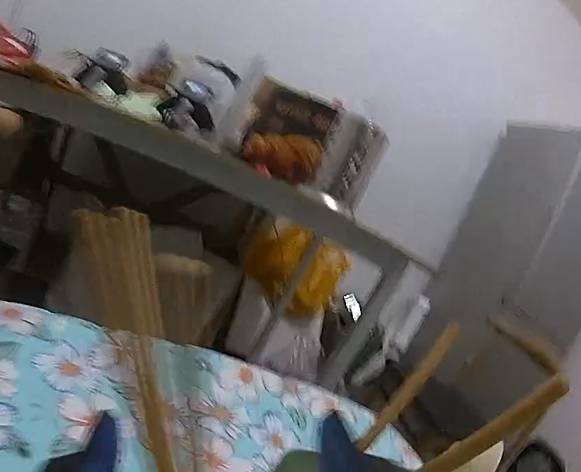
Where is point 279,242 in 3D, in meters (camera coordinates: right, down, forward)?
(-0.044, 0.026, 1.759)

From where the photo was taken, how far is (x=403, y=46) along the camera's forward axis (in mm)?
1960

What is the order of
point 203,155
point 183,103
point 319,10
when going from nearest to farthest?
point 203,155
point 183,103
point 319,10

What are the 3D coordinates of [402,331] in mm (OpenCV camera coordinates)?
(567, 456, 2059)

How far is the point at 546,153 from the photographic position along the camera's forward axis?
1.753 metres

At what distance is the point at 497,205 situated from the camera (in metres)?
1.969

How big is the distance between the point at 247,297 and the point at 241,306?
4.5 cm

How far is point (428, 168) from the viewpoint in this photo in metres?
2.111

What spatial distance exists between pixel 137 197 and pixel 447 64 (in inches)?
65.55

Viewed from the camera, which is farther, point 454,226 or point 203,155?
point 454,226

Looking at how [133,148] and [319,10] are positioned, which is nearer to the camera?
[133,148]

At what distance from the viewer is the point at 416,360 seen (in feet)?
6.561

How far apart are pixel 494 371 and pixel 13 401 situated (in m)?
1.961

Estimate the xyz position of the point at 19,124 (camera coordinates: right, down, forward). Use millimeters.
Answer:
(-277, -133, 379)

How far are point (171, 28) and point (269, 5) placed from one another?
46.0cm

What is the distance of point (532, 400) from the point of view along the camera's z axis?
11.6cm

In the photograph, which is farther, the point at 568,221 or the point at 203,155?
the point at 568,221

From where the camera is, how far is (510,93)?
6.913 feet

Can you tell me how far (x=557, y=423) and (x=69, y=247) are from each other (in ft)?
7.511

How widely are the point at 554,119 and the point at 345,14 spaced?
4.555 ft

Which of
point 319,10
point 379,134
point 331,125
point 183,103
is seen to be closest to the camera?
point 379,134

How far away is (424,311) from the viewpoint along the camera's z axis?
204.8 centimetres

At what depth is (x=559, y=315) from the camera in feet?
5.700
